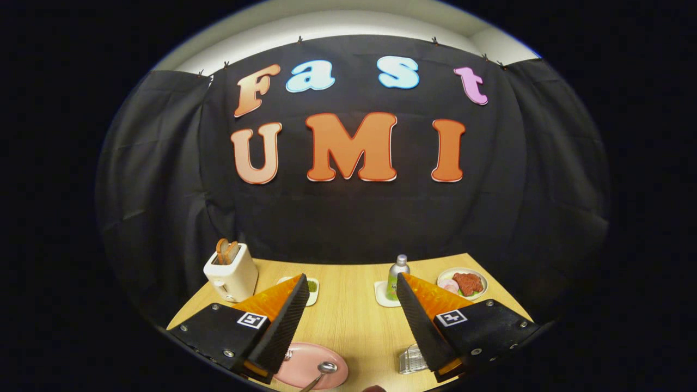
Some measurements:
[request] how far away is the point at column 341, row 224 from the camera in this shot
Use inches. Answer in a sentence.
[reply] In camera coordinates, the point at column 341, row 224 has a depth of 30.7 in.
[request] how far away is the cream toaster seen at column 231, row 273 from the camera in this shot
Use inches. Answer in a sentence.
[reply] In camera coordinates, the cream toaster seen at column 231, row 273 has a depth of 15.2 in.
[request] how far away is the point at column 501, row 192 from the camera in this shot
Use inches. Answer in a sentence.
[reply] In camera coordinates, the point at column 501, row 192 has a depth of 26.4 in.
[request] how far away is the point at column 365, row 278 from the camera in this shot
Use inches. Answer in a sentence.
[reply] In camera coordinates, the point at column 365, row 278 has a depth of 24.5 in.
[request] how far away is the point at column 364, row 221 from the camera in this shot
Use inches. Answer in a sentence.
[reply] In camera coordinates, the point at column 364, row 221 has a depth of 30.2 in.
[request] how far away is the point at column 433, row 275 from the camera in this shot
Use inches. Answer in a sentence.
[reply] In camera coordinates, the point at column 433, row 275 has a depth of 23.5 in.
